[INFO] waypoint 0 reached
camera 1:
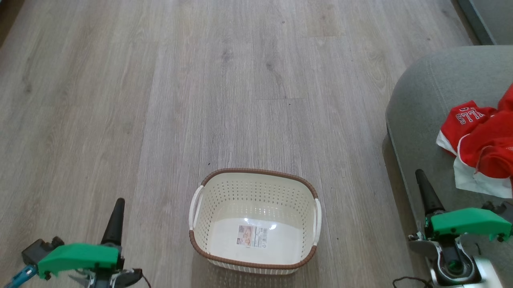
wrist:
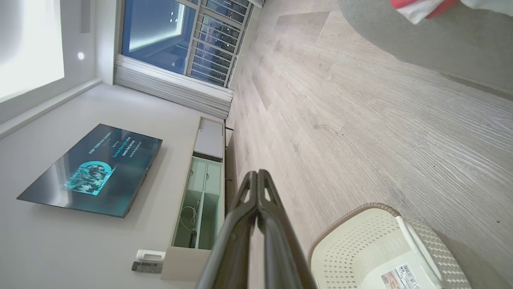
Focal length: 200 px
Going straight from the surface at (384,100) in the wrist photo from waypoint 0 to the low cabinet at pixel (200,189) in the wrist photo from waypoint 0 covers 1.51m.
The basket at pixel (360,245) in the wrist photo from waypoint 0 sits 0.52m from the camera.
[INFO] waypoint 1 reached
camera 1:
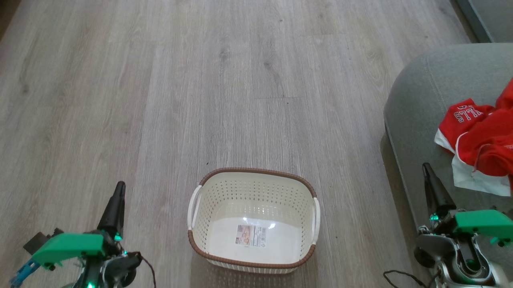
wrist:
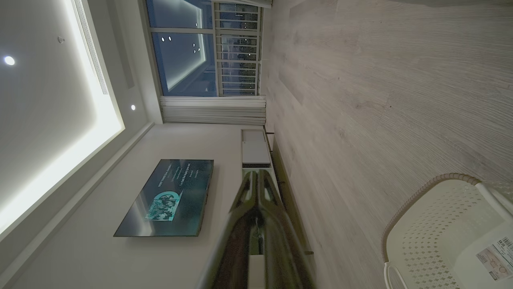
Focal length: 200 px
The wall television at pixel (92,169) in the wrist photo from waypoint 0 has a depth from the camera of 1.76m.
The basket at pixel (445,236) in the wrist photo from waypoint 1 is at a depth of 0.45m.
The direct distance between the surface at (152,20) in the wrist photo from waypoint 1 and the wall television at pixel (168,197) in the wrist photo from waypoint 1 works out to 3.47m.
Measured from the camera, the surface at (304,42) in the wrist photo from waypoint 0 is 1.34m away.
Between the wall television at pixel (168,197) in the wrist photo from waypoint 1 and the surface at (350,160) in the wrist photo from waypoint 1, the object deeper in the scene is the wall television at pixel (168,197) in the wrist photo from waypoint 1.
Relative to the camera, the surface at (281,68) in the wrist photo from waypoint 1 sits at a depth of 2.58m.
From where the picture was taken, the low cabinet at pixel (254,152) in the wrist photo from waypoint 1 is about 2.40m away.
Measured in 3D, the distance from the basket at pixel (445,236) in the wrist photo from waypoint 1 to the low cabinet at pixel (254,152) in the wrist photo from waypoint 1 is 2.00m.
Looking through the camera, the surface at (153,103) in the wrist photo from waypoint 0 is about 3.48m away.
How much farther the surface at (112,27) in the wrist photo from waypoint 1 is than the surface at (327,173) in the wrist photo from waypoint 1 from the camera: 2.10m.
